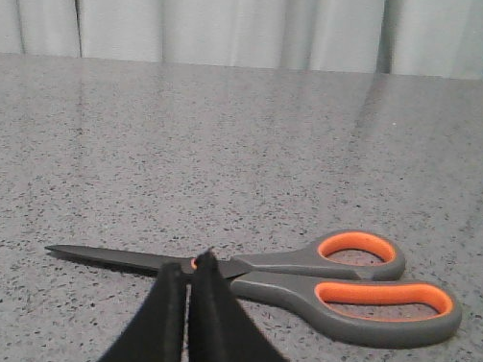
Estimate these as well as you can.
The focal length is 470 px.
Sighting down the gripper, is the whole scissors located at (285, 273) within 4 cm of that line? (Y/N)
N
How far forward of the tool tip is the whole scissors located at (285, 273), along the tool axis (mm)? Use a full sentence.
Along where the gripper points, the separation between its tips and the whole scissors located at (285, 273) is 106 mm.
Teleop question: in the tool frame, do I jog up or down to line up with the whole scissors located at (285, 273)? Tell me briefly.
The gripper should go down.
